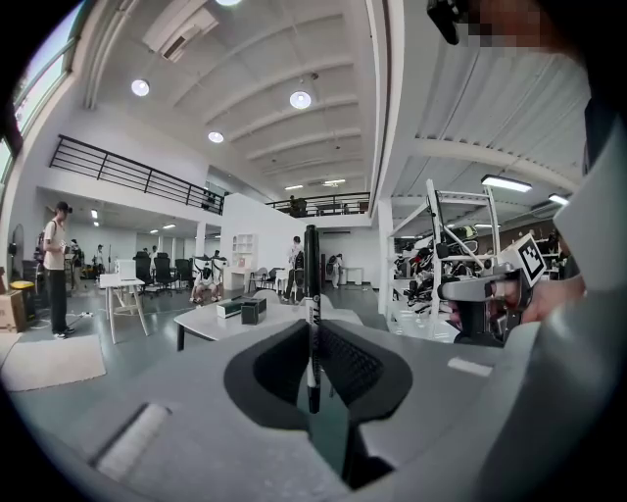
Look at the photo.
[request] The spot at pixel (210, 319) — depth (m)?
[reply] 0.817
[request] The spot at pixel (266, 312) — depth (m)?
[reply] 1.062
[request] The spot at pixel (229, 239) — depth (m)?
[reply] 5.221
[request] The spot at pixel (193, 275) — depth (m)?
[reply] 4.003
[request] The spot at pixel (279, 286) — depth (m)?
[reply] 4.204
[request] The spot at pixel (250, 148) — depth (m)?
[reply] 6.147
